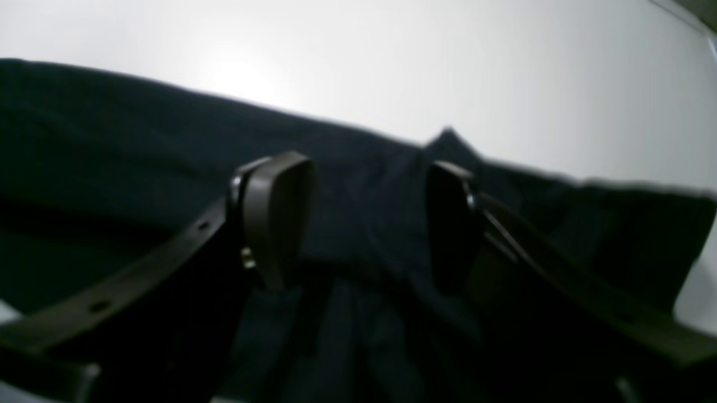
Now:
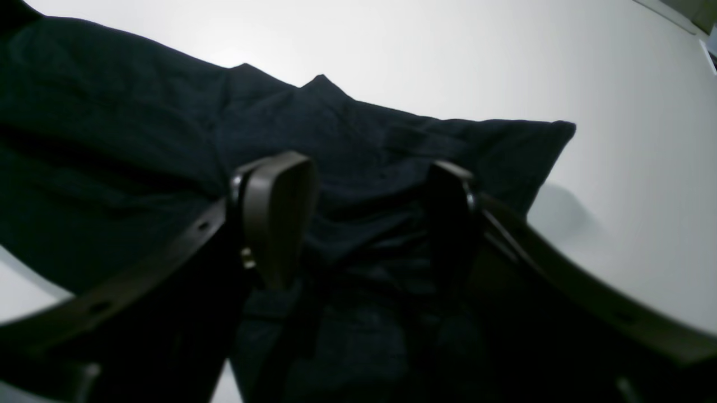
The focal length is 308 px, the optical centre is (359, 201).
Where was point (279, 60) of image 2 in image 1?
[282, 82]
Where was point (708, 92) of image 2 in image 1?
out of view
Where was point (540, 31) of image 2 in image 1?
[549, 45]
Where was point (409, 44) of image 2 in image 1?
[414, 62]
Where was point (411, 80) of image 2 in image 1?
[417, 100]
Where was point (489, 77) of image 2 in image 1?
[497, 95]
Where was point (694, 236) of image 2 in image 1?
[709, 262]
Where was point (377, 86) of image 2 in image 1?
[382, 107]
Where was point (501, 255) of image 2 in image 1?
on the gripper
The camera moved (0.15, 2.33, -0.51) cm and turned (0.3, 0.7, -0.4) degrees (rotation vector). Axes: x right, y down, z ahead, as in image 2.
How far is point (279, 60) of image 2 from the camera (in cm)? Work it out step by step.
Match in image 1: (282, 82)
Lens distortion: small
Without the rotation = (282, 82) rotated by (-0.3, -0.7, 0.4) degrees = (279, 83)
Shift in y = 83 − 60 = 23 px
Pixels from centre = 83 − 201 = -118 px
Depth = (focal length × move down − pixels from centre × move ahead) / shift = (308 × 2.33 − (-118) × (-0.51)) / 23 = (717.64 − 60.18) / 23 = 657.46 / 23 = 28.6 cm
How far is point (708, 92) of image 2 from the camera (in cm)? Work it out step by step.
Match in image 1: out of view, so can't triangulate
Estimated depth ≈ 32.4 cm
